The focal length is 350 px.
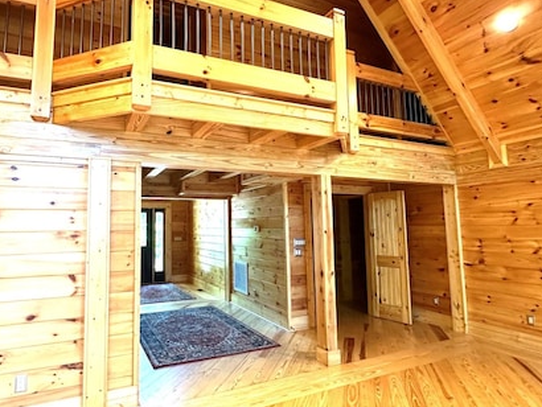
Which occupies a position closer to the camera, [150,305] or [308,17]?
[308,17]

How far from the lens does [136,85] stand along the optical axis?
2232 mm

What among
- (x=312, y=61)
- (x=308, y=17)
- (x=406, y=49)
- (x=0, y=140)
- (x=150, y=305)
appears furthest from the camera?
(x=150, y=305)

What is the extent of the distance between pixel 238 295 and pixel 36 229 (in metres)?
4.34

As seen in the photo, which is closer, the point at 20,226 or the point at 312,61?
the point at 20,226

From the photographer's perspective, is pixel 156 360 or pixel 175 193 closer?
pixel 156 360

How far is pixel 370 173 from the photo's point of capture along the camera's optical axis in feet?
13.5

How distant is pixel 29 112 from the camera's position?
2321 mm

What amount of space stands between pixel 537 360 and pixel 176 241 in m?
7.10

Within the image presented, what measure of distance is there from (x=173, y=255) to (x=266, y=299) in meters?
4.14

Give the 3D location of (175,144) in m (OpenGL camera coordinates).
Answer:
(-0.83, 0.50, -2.92)

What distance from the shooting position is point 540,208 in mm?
4123

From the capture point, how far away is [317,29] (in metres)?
3.17

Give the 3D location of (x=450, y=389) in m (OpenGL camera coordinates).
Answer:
(1.46, -1.54, -3.17)

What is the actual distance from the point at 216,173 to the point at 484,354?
4.30 m

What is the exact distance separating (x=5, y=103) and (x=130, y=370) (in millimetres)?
2136

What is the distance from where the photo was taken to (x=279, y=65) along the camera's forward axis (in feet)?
15.3

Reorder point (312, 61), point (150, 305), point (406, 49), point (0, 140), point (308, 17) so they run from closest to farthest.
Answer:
1. point (0, 140)
2. point (308, 17)
3. point (406, 49)
4. point (312, 61)
5. point (150, 305)

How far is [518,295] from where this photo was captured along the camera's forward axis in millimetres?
4300

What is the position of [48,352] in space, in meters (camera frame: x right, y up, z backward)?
(-1.56, -1.03, -2.32)

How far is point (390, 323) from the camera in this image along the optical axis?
5.19 metres

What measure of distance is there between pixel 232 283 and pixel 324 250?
3314 mm

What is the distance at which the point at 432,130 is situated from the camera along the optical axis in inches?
184
